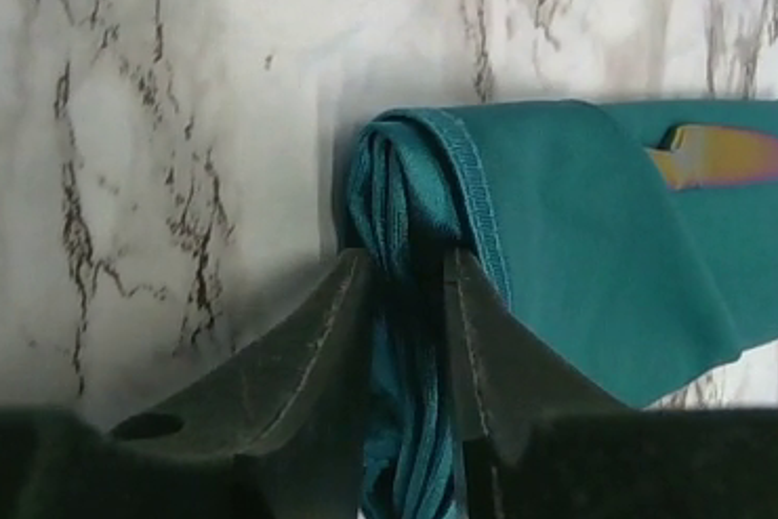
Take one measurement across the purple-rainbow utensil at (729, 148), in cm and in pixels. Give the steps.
Physical span ≈ 1.9 cm
Opposite edges: (728, 127), (732, 186)
Span in the image = sqrt((732 - 728)^2 + (186 - 127)^2) = 59 px
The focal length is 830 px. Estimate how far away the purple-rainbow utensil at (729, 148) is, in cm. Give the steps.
Distance = focal length * physical span / span in the image = 830 * 1.9 / 59 = 26.7 cm
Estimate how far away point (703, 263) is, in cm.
23.7
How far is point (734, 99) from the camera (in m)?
0.28
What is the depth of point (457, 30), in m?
0.18
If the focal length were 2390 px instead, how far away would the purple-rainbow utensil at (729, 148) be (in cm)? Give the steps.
Distance = focal length * physical span / span in the image = 2390 * 1.9 / 59 = 77.0 cm
